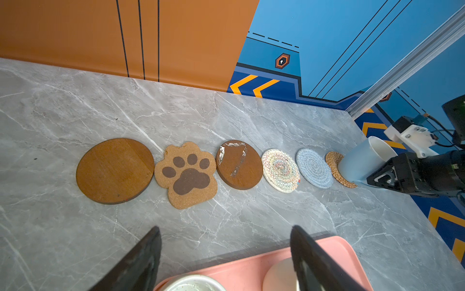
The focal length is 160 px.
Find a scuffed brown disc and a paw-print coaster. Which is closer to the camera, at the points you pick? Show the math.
Scuffed brown disc: pixel (115, 168), depth ≈ 26.8 cm
Paw-print coaster: pixel (184, 171), depth ≈ 30.8 cm
Comparison: 26.8 < 30.8
Answer: scuffed brown disc
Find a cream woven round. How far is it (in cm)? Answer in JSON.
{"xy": [281, 174], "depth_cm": 38.1}
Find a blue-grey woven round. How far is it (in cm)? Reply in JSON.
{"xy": [313, 168], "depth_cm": 42.6}
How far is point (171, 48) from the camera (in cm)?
39.5
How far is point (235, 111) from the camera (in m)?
0.461
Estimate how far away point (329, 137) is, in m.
0.542
